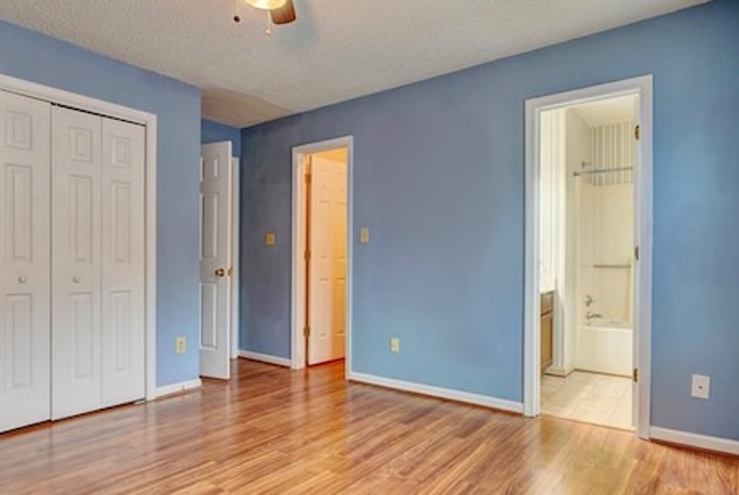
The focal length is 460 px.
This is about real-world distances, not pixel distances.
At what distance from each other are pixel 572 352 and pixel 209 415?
3146 mm

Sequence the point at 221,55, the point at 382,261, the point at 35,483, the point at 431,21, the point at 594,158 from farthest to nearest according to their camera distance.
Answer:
the point at 594,158 > the point at 382,261 > the point at 221,55 > the point at 431,21 > the point at 35,483

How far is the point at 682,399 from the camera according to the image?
2487 mm

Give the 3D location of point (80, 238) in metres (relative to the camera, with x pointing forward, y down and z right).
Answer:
(3.11, -0.05, -1.90)

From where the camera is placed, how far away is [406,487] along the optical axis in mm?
2064

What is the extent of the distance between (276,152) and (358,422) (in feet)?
9.27

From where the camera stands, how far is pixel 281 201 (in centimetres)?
460

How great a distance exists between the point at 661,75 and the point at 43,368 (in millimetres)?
4075

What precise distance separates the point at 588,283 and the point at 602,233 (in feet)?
1.95

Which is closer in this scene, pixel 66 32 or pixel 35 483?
pixel 35 483

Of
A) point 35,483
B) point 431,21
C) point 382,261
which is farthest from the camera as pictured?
point 382,261

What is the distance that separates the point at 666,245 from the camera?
256 centimetres

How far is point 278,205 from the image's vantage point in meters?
4.63

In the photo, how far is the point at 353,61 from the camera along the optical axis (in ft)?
10.8

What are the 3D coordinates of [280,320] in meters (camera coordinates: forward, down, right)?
(4.57, 0.72, -0.87)

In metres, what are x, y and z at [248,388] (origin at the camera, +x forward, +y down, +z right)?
(3.73, 1.15, -0.98)

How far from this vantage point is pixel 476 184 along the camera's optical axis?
333 centimetres

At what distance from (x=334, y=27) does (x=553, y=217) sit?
247 cm

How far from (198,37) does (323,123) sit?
148 cm

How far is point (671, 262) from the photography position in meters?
2.55

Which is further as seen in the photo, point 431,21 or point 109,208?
point 109,208

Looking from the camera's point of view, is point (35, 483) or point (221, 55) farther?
point (221, 55)

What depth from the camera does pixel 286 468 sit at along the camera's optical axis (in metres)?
2.27
